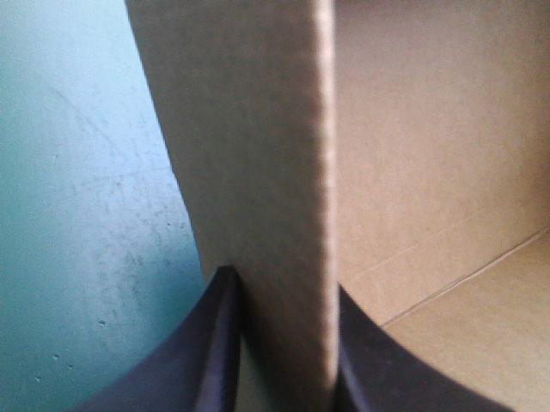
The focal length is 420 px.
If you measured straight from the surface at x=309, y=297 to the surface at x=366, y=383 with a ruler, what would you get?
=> 1.7cm.
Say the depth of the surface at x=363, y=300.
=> 22.1cm.
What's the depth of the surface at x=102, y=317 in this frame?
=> 28.0cm.
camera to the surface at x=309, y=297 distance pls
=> 7.6cm.
